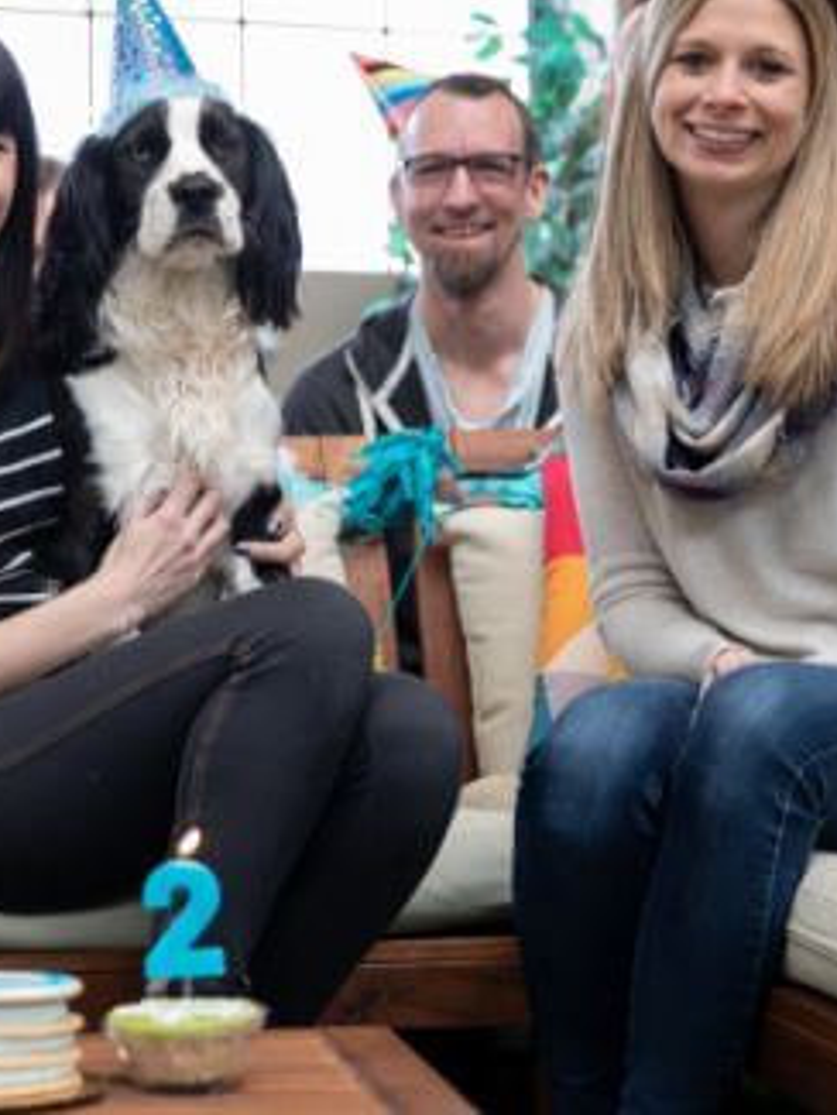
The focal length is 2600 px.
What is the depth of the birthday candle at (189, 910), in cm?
174.5
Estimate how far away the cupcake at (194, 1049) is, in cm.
157.1
